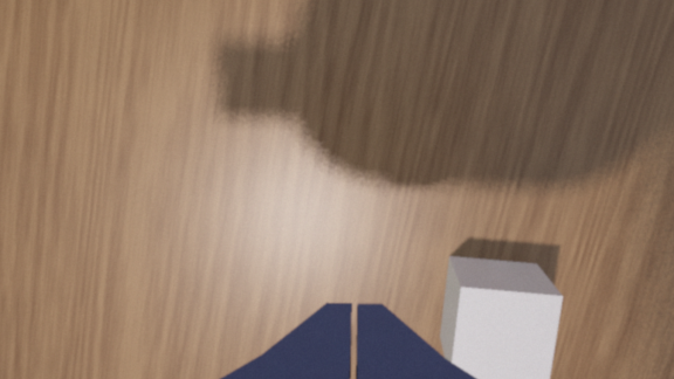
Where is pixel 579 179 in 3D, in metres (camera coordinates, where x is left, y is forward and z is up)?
(-0.083, 0.207, 0.003)

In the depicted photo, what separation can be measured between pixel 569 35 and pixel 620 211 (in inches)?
2.47

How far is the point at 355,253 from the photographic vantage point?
0.217m

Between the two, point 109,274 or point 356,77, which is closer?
point 356,77

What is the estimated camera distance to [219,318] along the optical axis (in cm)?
22.6

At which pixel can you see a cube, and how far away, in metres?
(500,321), 0.186 metres

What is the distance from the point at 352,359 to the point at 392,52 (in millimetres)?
113

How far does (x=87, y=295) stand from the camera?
0.228m

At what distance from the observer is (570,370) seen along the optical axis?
0.221m

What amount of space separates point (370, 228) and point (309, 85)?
0.054 meters

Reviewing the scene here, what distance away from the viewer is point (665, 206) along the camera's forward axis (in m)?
0.207

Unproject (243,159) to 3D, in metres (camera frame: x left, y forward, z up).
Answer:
(0.033, 0.213, 0.010)

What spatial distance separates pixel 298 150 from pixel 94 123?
0.073 metres

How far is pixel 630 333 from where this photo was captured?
217 millimetres

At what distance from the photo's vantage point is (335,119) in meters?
0.208

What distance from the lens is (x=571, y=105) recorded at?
0.202m
